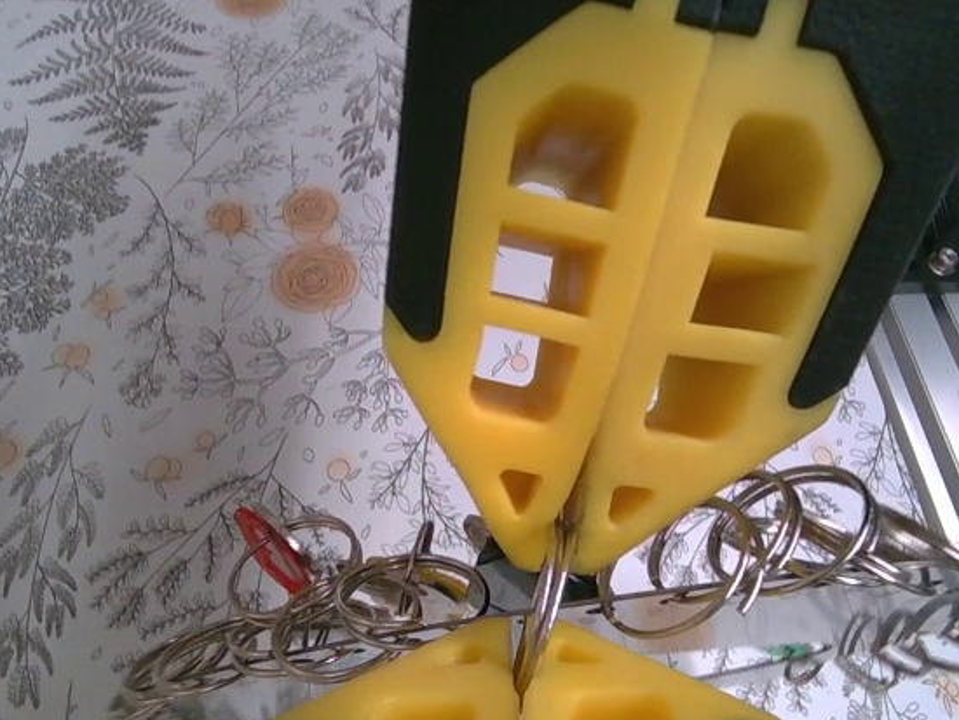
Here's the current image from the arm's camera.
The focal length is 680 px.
(1) Does the red-headed key at [264, 543] sit on the left-hand side of the gripper in this picture?
(A) Yes
(B) No
Solution: A
(2) Teleop check — nudging the hand 2 inches forward, would it still be short of the red-headed key at [264, 543]?
(A) No
(B) Yes
Solution: B
